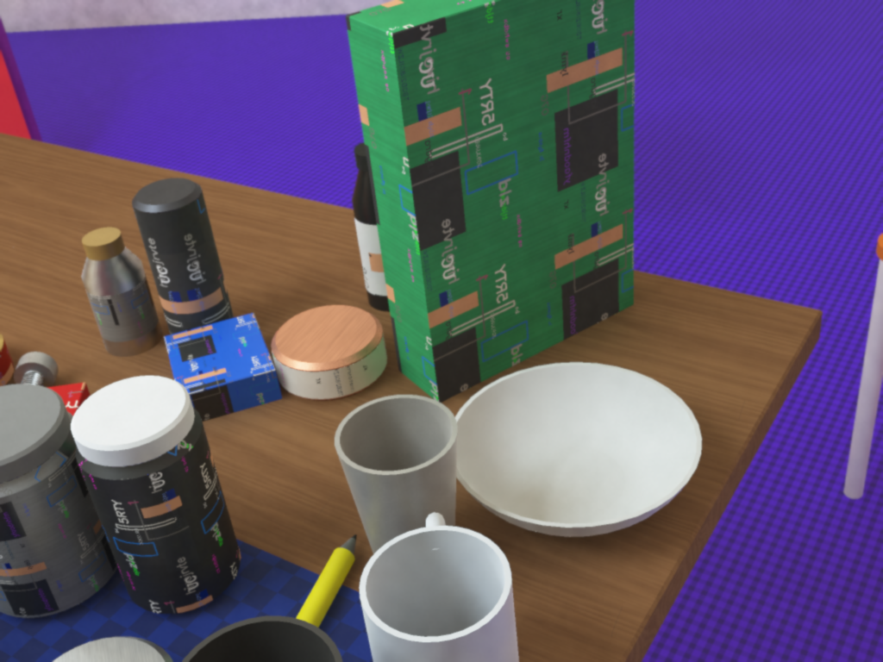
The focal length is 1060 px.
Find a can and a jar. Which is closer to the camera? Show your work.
Can: at (182, 253), depth ≈ 80.3 cm
Jar: at (157, 493), depth ≈ 57.0 cm
Comparison: 57.0 < 80.3
Closer: jar
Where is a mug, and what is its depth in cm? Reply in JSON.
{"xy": [439, 598], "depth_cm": 56.7}
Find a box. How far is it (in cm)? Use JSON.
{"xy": [224, 366], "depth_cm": 78.6}
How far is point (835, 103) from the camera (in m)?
2.912
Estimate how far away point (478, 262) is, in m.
0.732
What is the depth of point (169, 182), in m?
0.814
